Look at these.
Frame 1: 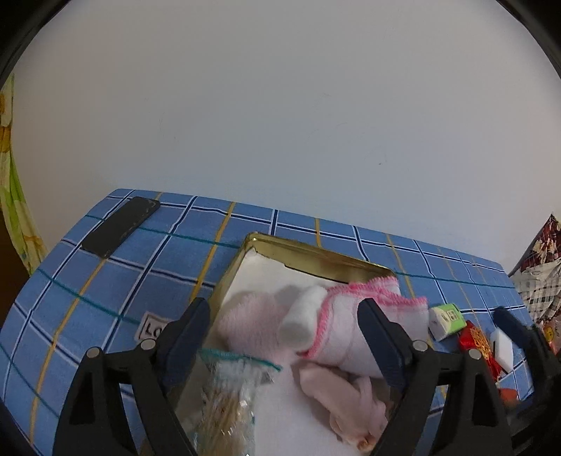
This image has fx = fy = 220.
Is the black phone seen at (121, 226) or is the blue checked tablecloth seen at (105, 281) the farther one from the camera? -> The black phone sits farther back.
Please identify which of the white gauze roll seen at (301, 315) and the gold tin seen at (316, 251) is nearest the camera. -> Should be the white gauze roll.
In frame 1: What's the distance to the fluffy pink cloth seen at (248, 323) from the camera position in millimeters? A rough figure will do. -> It's 182 millimeters away.
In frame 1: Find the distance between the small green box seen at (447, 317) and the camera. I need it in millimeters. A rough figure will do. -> I'd say 232 millimeters.
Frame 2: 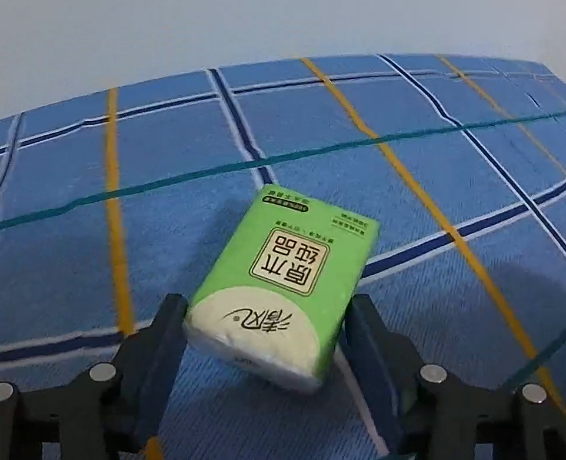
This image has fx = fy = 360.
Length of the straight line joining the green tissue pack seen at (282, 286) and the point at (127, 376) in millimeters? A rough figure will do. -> About 57 millimeters apart.
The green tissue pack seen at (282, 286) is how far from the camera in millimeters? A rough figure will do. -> Around 116 millimeters.
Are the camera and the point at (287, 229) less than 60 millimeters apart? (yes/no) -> no
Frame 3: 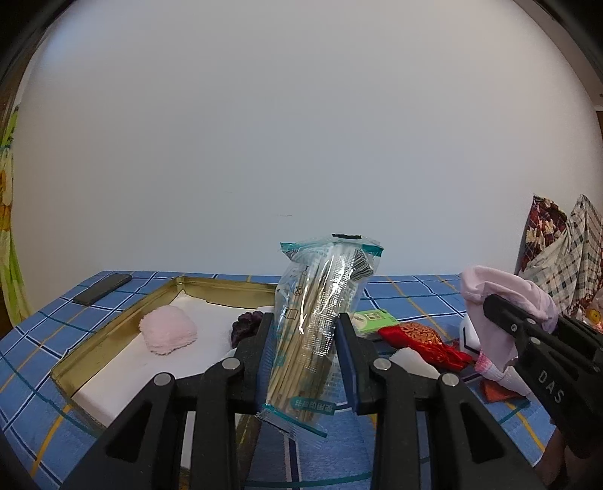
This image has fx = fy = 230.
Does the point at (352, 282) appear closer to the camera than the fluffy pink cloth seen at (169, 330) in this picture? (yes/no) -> yes
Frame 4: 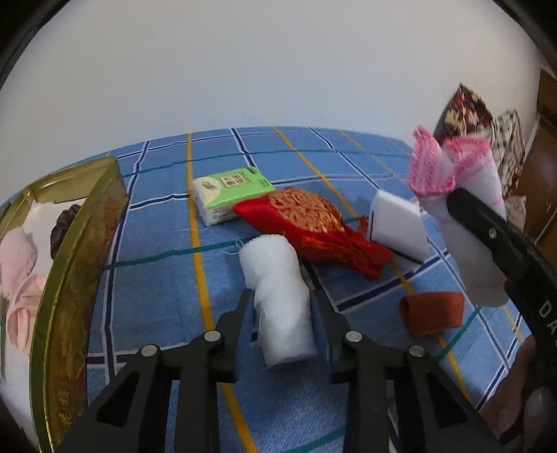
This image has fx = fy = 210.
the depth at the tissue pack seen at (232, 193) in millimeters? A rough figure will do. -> Looks like 167 millimeters.
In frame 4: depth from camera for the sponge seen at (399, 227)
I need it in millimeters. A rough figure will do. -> Around 157 millimeters.
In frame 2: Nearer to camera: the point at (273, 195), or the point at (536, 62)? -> The point at (273, 195), I think.
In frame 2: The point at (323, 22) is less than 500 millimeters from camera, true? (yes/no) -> yes
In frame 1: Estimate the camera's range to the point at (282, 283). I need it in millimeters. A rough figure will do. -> Its depth is about 266 millimeters.
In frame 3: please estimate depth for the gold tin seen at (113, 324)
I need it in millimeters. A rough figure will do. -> 186 millimeters from the camera.
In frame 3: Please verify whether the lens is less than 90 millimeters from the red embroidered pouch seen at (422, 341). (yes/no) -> no
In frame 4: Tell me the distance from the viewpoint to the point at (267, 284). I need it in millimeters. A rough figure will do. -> Around 115 millimeters.
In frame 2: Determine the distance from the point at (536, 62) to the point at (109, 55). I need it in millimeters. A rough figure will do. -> It comes to 575 millimeters.
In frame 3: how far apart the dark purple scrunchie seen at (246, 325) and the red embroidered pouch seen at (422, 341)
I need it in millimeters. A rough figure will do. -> ~194 millimeters
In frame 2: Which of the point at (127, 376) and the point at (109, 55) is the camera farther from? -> That's the point at (109, 55).
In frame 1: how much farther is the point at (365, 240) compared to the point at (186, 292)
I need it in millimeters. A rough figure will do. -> My estimate is 150 millimeters.
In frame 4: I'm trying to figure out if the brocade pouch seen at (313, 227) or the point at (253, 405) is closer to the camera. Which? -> Should be the point at (253, 405).
